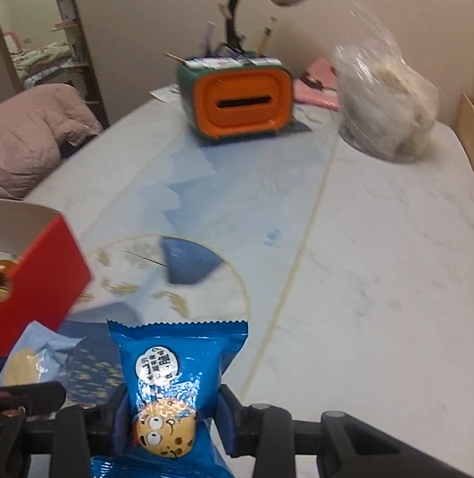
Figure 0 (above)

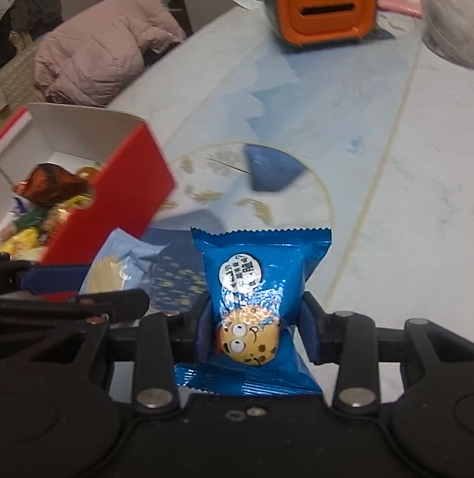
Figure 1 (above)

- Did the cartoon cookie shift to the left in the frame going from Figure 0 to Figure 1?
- no
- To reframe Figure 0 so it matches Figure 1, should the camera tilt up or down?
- down
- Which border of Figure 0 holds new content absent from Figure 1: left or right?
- right
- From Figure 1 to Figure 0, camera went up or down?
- up
